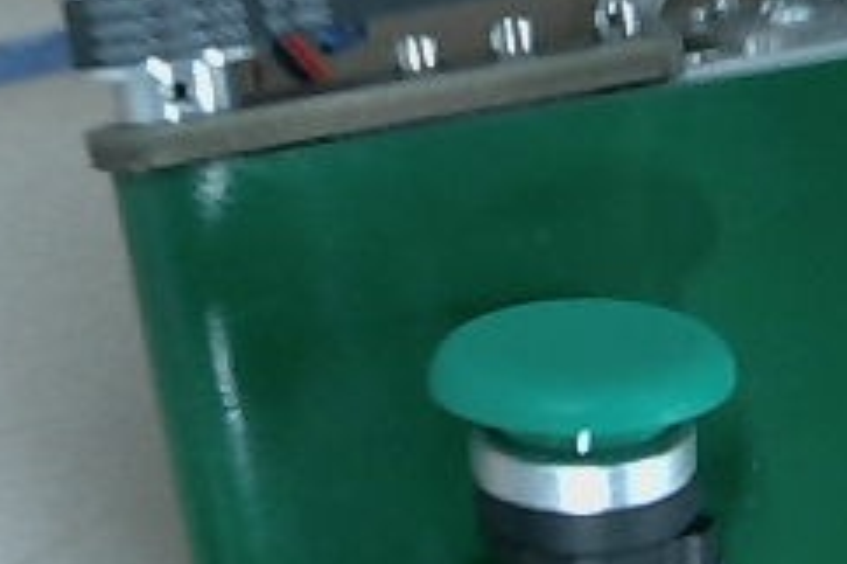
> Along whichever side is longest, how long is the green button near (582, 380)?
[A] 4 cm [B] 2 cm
A
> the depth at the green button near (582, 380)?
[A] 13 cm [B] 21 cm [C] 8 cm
B
